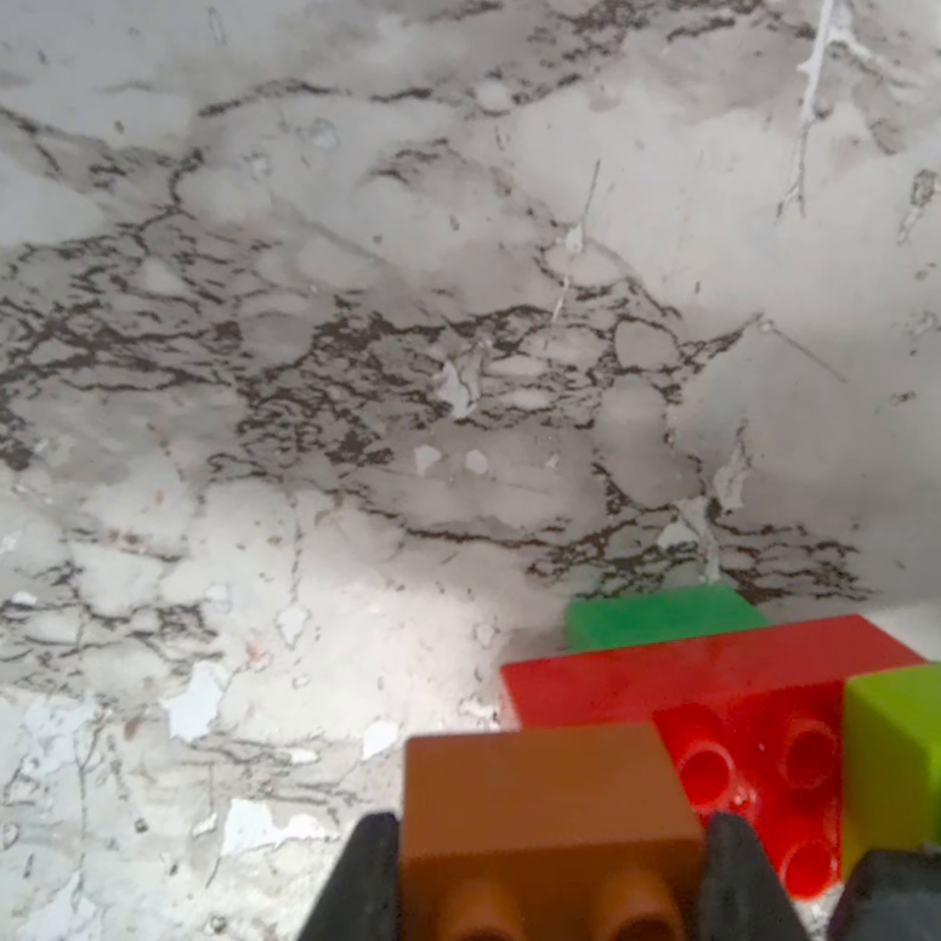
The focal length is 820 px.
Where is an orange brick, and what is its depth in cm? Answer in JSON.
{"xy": [551, 829], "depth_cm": 7.7}
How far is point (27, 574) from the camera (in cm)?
13.3
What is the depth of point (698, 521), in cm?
15.7
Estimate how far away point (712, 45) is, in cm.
14.9
